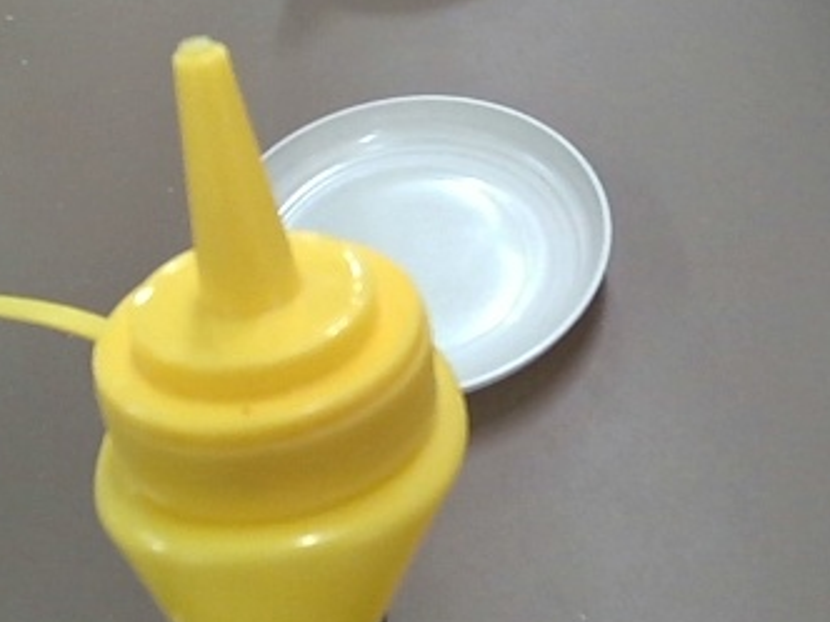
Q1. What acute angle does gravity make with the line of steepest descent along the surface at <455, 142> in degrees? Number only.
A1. 66

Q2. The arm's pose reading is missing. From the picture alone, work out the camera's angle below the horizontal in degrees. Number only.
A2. 52

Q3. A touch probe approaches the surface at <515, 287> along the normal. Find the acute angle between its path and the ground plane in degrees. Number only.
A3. 85

